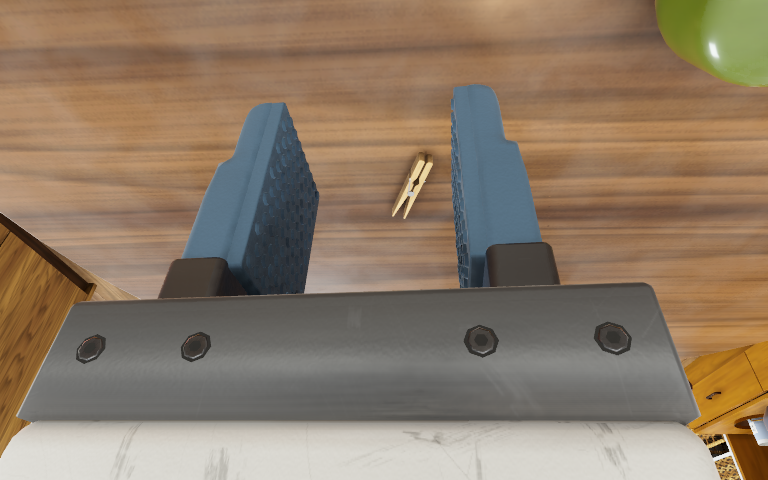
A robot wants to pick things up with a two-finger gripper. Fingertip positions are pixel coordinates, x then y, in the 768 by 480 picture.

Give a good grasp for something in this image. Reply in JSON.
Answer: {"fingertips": [[391, 179], [430, 188]]}

